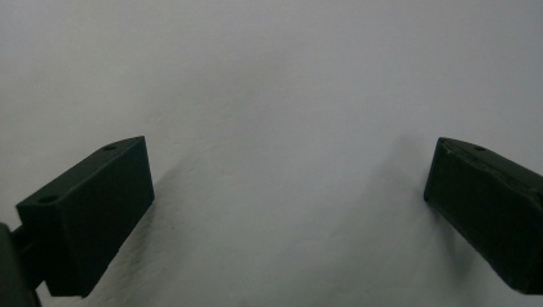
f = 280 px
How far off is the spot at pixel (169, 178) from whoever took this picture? About 10.4 centimetres
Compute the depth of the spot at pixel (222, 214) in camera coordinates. About 9.8 centimetres
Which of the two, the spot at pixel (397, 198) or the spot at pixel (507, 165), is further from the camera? The spot at pixel (397, 198)
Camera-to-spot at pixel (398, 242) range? About 9.2 centimetres
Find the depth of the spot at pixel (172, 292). About 8.8 centimetres
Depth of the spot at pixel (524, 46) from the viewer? About 12.7 centimetres
